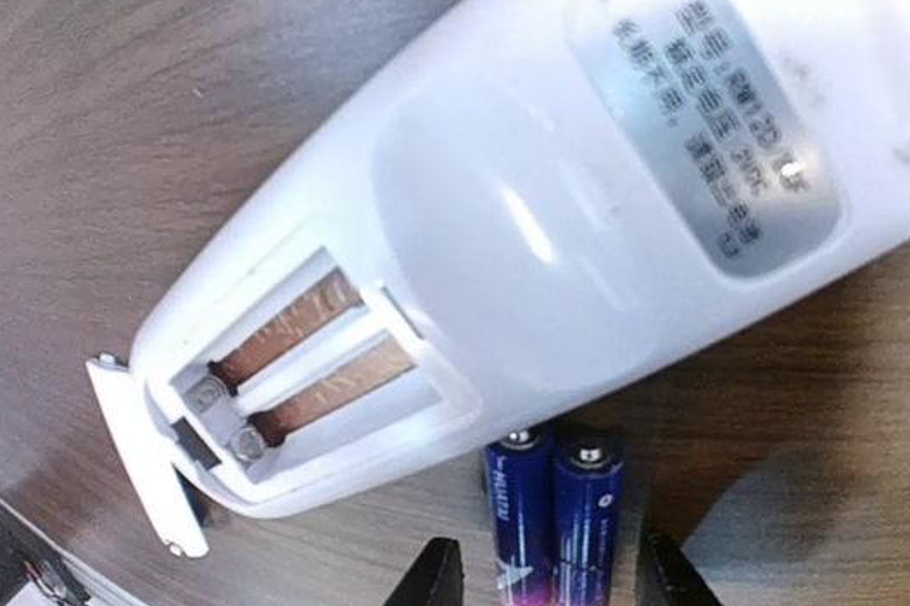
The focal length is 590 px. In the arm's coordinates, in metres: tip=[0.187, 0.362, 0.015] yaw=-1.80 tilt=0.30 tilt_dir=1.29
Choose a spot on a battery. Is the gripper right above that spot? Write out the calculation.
Battery: at (518, 461)
Where the gripper would land: (549, 565)
Gap right in the picture ≈ -0.003 m
Gap up in the picture ≈ 0.028 m
Picture right, in the arm's axes = (cos(yaw), sin(yaw)) = (cos(-1.80), sin(-1.80)) = (-0.227, -0.974)
Picture up, in the arm's axes = (-sin(yaw), cos(yaw)) = (0.974, -0.227)
Move = gap right × picture right + gap up × picture up = -0.003 × (-0.227, -0.974) + 0.028 × (0.974, -0.227) = (0.028, -0.003) m
New position = tip + move = (0.187, 0.362) + (0.028, -0.003) = (0.215, 0.359) m
Distance to move = √(0.028² + (-0.003)²) = 0.028 m
Lined up (within 0.02 m)? 0.028 ≥ 0.02, so no
